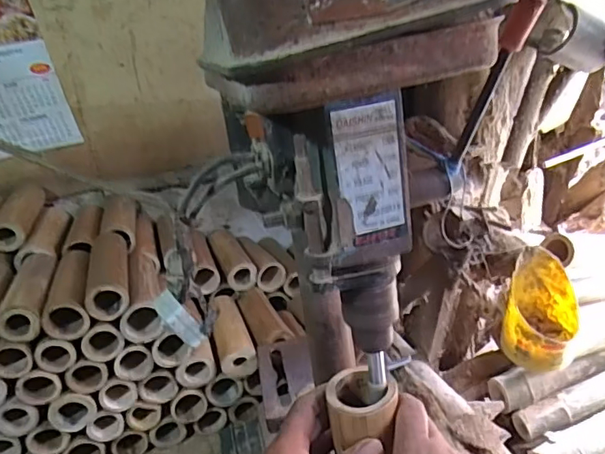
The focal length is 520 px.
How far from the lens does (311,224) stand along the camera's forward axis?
33.0 cm

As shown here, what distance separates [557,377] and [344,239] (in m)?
0.686

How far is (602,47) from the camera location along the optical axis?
691 millimetres

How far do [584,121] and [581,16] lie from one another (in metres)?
0.708

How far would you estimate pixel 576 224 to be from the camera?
1.341 meters

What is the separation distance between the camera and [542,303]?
742mm

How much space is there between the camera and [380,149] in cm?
31.6

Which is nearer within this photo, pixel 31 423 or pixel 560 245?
pixel 31 423

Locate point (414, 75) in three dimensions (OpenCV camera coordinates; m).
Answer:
(0.058, -0.078, 0.267)

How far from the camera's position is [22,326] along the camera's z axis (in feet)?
2.099

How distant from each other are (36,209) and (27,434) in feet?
1.170

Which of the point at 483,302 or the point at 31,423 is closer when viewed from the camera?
the point at 31,423

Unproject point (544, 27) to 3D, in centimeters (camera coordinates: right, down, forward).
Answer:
(34.2, -28.1, 73.4)

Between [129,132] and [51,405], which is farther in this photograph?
[129,132]

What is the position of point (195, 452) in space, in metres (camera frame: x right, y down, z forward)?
(-0.155, 0.328, 0.756)

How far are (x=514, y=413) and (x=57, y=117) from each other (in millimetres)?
881

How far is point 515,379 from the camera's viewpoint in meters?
0.819

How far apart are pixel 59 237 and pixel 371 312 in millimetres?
652

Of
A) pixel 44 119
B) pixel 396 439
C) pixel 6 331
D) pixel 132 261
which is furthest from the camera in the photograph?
pixel 44 119

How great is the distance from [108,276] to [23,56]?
0.385 meters

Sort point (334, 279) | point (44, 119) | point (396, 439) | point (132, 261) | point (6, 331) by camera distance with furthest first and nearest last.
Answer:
point (44, 119), point (132, 261), point (6, 331), point (396, 439), point (334, 279)

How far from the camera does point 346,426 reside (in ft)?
1.263

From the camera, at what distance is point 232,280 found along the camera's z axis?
35.33 inches
